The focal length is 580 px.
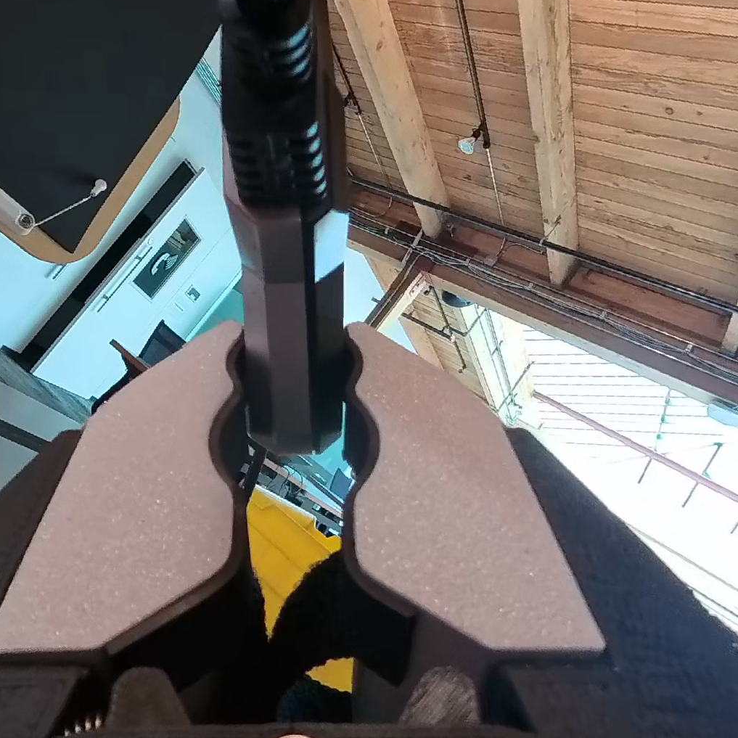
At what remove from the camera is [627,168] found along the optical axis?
12.513ft

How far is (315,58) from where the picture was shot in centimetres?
7.8

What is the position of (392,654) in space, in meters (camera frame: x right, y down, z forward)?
(0.002, 0.035, 0.072)

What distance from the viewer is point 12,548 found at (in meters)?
0.069

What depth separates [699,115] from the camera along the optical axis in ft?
10.532

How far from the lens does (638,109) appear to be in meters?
3.388

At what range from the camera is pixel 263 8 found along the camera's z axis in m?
0.069

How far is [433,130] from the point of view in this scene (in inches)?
181.54

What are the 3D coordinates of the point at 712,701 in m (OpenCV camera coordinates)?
(0.033, 0.033, 0.063)

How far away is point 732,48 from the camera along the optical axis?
2.824 meters

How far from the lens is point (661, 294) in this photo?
183.79 inches
